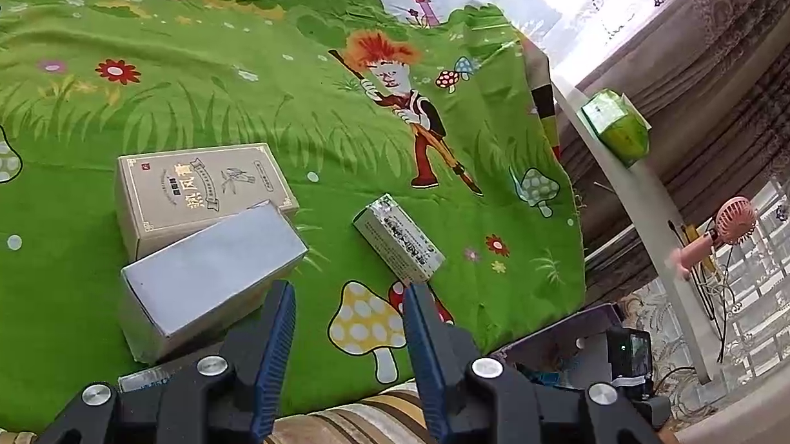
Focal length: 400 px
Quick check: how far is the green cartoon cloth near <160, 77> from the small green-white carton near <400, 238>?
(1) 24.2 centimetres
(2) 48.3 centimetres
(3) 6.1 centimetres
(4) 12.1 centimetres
1
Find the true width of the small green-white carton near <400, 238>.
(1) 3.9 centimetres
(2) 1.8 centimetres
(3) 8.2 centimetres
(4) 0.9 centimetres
1
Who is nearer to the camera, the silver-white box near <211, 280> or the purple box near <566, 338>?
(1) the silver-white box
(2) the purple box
1
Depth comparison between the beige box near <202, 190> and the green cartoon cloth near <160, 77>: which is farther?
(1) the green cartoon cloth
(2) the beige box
1
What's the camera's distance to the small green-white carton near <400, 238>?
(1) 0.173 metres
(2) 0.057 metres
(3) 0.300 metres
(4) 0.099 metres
3
